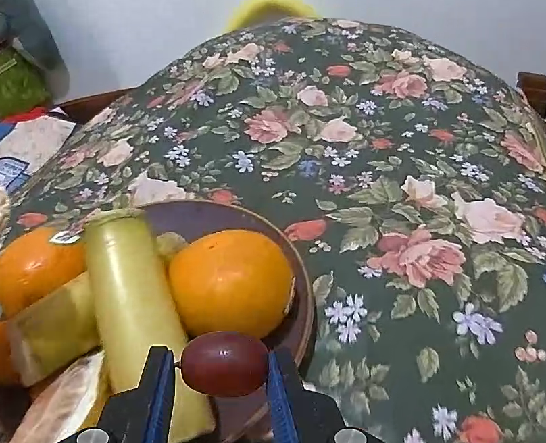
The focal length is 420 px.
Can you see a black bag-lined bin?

No.

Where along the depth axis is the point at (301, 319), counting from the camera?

About 20 centimeters.

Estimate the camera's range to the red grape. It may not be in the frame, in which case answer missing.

About 11 centimeters.

